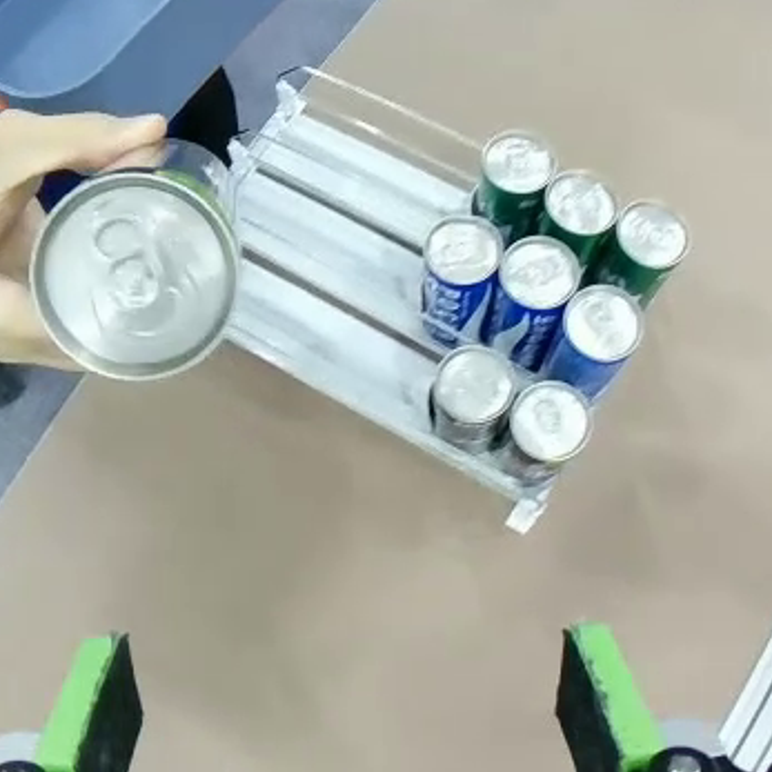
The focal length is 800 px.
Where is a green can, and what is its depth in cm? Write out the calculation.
Position in the image: (517, 161)
Edge pixels: (481, 177), (543, 196)
Apparent size = sqrt((543 - 481)^2 + (196 - 177)^2) = 65 px
Real size ≈ 4.4 cm
Distance from the camera = focal length * real size / apparent size = 800 * 4.4 / 65 = 54.2 cm
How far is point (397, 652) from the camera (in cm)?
58.6
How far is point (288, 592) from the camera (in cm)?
60.4
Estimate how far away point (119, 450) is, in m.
0.644
